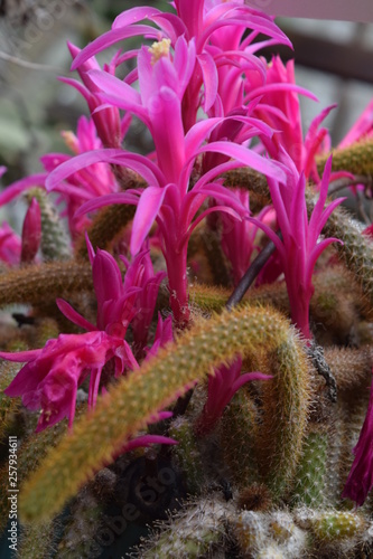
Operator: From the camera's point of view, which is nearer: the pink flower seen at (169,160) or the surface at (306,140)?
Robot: the pink flower seen at (169,160)
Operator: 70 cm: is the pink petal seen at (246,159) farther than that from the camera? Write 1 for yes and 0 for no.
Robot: 0
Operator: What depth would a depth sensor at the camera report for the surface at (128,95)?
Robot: ~29.6 cm
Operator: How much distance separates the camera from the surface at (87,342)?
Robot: ~28.4 cm
